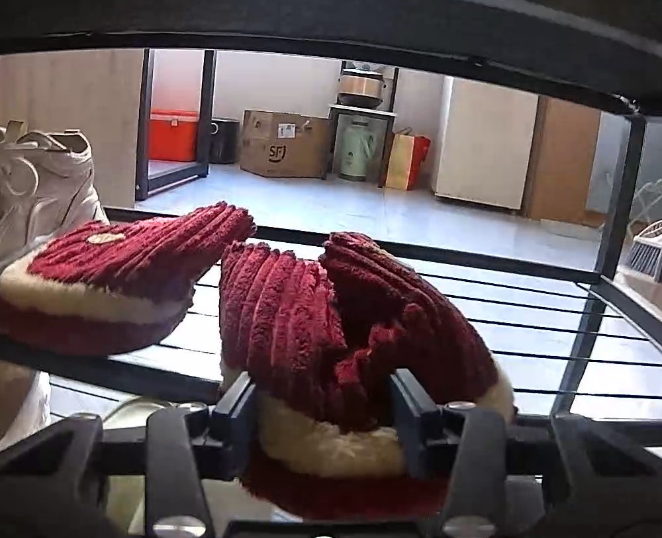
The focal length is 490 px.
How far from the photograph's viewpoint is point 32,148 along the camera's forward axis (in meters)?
0.301

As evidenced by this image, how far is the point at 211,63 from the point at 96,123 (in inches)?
61.99

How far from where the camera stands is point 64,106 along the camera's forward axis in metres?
0.690

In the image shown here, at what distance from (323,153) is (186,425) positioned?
2.748m

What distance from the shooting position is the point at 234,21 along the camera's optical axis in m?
0.345

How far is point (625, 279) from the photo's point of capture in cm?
122.9

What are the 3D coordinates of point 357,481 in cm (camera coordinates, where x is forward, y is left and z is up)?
(13.2, -0.8, -6.0)

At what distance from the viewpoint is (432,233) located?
6.342 feet

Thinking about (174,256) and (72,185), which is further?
(72,185)

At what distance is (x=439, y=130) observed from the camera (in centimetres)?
263.3

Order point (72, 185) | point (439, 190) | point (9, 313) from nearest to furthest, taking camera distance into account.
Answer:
point (9, 313) → point (72, 185) → point (439, 190)

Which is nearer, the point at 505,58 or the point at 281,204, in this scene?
the point at 505,58

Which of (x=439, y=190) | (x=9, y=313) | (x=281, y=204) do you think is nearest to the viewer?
(x=9, y=313)

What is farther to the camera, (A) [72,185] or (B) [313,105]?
(B) [313,105]

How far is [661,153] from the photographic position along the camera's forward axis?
2184 mm

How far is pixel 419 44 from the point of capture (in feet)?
1.199

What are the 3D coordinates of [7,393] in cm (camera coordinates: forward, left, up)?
(37.2, 29.4, -11.4)

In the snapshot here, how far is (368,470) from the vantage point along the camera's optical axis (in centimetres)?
13.3

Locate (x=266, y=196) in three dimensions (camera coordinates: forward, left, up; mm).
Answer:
(2184, 286, 324)

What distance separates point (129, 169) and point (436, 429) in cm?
101.2

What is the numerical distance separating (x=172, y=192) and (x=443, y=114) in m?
1.526

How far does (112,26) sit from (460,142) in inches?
90.16

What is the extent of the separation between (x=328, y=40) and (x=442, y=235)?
1593mm
